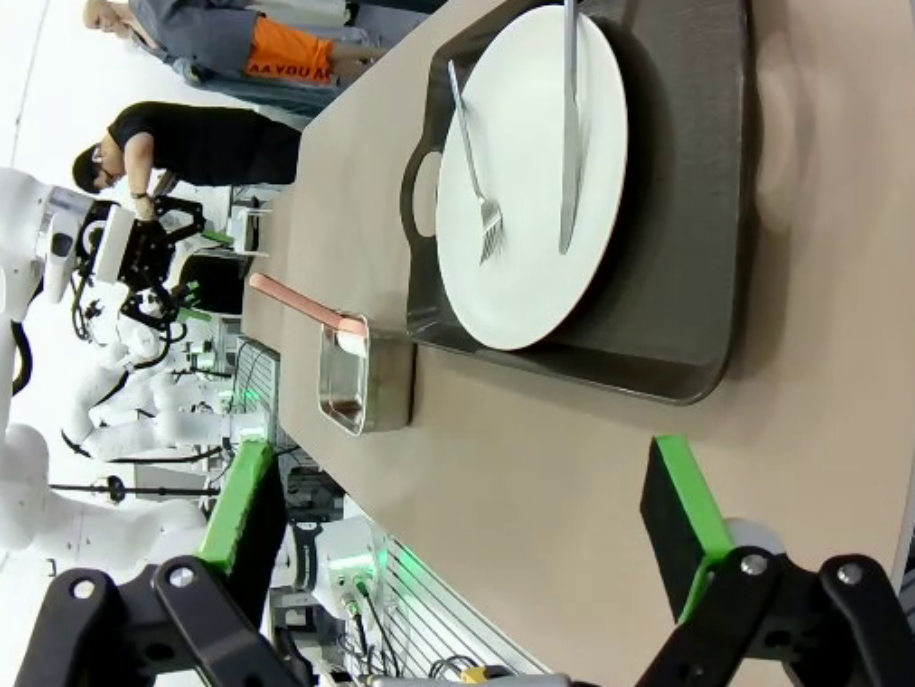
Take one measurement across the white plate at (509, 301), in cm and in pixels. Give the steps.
Actual size ≈ 24.0 cm
Opposite edges: (497, 348), (562, 23)
Size in pixels = √((562 - 497)² + (348 - 23)²) = 331 px
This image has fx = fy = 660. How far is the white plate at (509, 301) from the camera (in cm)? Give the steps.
Distance = focal length × actual size / size in pixels = 660 × 24.0 / 331 = 47.9 cm
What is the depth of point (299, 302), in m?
0.680
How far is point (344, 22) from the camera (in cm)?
346.2
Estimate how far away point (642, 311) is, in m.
0.382
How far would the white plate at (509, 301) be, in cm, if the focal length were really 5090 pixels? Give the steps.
Distance = focal length × actual size / size in pixels = 5090 × 24.0 / 331 = 369.1 cm
